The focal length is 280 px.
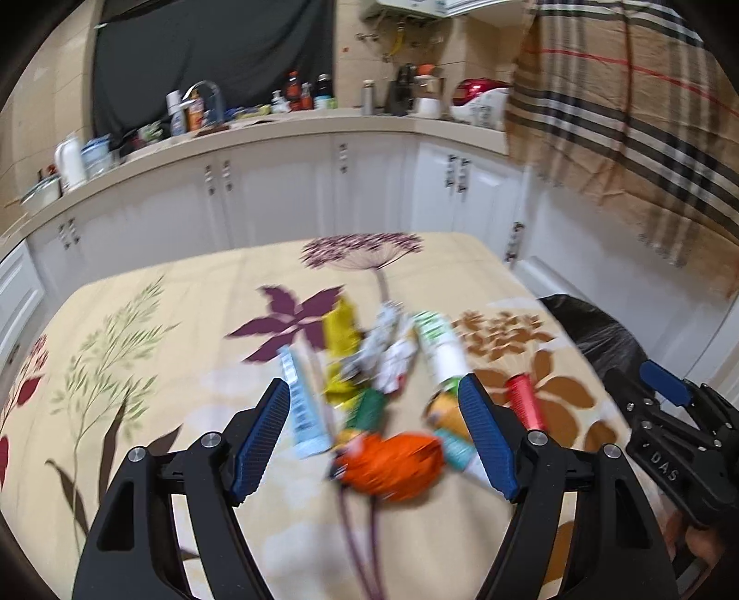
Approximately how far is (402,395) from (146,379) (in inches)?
9.26

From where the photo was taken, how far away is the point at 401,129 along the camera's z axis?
94.2 centimetres

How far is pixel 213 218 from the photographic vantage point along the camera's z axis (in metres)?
0.915

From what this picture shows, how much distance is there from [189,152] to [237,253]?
2.385 feet

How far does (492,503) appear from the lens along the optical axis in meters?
0.137

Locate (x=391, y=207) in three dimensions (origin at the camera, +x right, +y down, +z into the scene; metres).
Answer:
(0.079, -0.440, 1.169)

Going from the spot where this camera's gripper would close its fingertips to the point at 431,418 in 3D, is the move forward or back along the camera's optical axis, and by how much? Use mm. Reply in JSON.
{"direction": "forward", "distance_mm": 45}

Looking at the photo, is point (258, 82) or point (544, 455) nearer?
point (544, 455)

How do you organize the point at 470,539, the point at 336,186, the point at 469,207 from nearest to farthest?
the point at 470,539
the point at 469,207
the point at 336,186

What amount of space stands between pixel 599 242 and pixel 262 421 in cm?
64.2

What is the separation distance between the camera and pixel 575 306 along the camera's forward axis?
420mm

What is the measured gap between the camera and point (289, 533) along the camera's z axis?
123 millimetres

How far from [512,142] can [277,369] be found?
2.063 feet

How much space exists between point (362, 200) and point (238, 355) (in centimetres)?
100.6

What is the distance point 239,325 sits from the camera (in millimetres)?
259

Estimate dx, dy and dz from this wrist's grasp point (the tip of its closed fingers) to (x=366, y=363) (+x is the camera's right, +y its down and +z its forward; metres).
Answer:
(-0.004, 0.002, 0.060)

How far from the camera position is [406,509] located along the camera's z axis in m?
0.140

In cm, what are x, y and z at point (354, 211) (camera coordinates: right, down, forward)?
(-7.9, -40.8, 112.3)

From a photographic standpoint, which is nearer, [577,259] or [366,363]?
[366,363]

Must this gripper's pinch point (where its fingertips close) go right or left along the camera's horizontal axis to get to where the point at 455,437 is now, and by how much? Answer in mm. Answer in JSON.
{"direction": "right", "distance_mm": 52}

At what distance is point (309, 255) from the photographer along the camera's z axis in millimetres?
365

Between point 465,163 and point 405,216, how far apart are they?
46.7cm

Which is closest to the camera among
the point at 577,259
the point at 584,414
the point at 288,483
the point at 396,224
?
the point at 288,483

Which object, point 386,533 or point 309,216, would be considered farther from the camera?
point 309,216

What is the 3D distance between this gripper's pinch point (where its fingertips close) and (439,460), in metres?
0.065

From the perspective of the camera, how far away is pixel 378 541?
123mm

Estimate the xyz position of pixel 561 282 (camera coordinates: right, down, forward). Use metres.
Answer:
(0.447, -0.065, 0.566)
